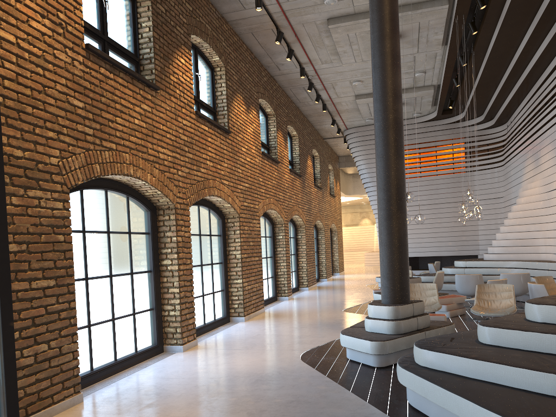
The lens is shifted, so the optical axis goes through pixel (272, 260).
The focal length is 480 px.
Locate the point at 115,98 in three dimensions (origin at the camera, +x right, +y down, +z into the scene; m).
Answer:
(-1.91, -1.97, 5.83)

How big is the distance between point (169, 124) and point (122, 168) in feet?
5.06

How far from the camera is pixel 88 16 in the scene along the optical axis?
5.84 metres

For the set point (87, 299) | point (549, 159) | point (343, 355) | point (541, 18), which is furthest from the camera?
point (549, 159)

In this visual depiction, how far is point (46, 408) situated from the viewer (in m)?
4.55

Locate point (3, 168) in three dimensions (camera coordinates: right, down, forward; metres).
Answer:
(-1.54, -0.52, 2.73)

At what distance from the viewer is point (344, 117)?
17.5 m

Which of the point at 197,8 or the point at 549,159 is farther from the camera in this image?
the point at 549,159

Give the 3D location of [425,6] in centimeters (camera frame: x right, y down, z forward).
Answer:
(296, -491, 928)

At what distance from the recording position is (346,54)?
11.3 meters

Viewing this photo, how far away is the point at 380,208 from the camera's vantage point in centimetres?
630

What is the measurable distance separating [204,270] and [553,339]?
6.35m

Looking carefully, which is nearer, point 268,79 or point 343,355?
point 343,355

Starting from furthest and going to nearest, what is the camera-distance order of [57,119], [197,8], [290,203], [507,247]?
[290,203], [507,247], [197,8], [57,119]

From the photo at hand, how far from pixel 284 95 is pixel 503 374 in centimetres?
1216

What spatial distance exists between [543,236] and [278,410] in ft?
31.8

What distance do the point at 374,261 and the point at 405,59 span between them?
20.2 m

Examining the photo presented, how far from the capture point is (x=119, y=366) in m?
6.24

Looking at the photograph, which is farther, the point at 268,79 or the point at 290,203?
the point at 290,203

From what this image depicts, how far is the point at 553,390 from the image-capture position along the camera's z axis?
337 cm

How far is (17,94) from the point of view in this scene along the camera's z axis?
14.3ft

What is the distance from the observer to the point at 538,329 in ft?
13.2

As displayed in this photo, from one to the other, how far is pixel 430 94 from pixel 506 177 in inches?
151
